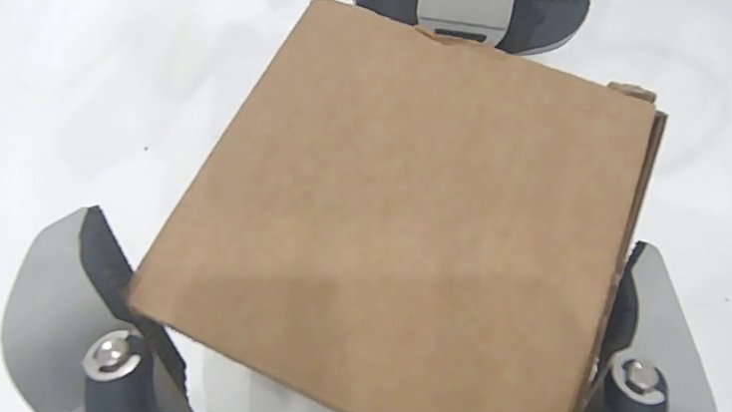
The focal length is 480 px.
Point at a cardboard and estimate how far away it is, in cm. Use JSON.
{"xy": [403, 231], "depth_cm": 9.3}
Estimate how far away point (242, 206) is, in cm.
9.5
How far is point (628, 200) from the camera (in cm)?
9.6
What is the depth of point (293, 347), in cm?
8.4
